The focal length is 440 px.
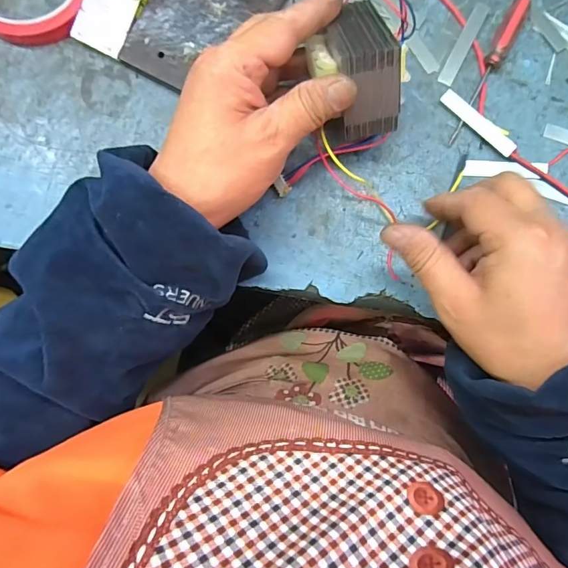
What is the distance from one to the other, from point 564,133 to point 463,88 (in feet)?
0.28

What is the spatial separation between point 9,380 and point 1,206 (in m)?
0.14

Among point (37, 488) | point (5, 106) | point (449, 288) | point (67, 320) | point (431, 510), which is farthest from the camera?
point (5, 106)

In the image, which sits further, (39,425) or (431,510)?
(39,425)

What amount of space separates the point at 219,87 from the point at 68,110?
6.45 inches

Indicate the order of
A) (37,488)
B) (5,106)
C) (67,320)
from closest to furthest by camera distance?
(37,488), (67,320), (5,106)

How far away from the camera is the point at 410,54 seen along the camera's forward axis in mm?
326

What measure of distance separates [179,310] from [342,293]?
0.11m

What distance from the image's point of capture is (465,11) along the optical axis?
0.32m

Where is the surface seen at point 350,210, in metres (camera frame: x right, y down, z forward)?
(0.052, -0.054, 0.323)

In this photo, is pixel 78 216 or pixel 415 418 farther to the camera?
pixel 415 418

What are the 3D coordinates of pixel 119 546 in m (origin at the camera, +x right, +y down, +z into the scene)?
(-0.058, 0.096, 0.172)

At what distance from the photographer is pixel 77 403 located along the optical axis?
0.920ft

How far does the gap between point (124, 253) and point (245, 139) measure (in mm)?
90

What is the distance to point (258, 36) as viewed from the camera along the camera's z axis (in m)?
0.25

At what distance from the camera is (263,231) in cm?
33.1

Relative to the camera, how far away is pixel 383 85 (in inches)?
10.25

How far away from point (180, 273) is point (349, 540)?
163mm

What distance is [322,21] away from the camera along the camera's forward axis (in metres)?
0.26

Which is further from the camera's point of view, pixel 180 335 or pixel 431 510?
pixel 180 335

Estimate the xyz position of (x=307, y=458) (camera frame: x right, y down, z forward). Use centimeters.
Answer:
(1.3, 8.4, 21.2)

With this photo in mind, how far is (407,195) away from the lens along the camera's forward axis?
12.52 inches

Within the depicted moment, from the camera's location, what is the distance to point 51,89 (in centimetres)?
35.7
